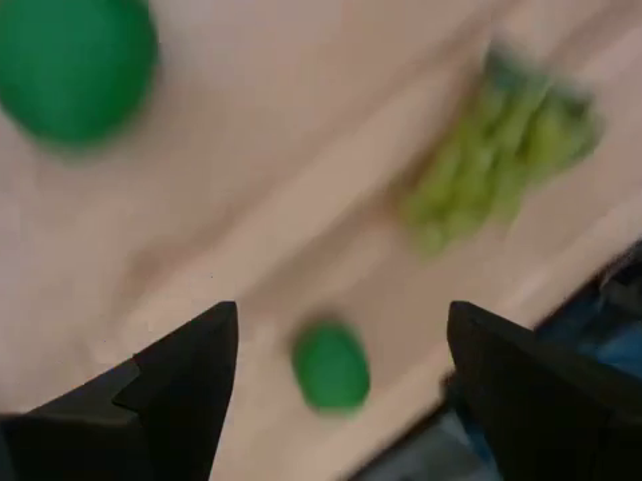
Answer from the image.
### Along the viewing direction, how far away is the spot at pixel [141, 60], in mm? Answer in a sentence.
Looking through the camera, the spot at pixel [141, 60] is about 175 millimetres away.

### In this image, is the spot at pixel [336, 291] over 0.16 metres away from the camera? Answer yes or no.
yes

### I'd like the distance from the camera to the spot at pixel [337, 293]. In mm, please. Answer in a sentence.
The spot at pixel [337, 293] has a depth from the camera of 292 millimetres.

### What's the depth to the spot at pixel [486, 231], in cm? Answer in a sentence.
In this image, the depth of the spot at pixel [486, 231] is roughly 31 centimetres.

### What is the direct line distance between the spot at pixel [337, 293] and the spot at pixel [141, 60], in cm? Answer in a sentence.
distance from the spot at pixel [337, 293] to the spot at pixel [141, 60] is roughly 18 centimetres

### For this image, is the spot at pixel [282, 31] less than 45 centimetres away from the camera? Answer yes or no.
yes

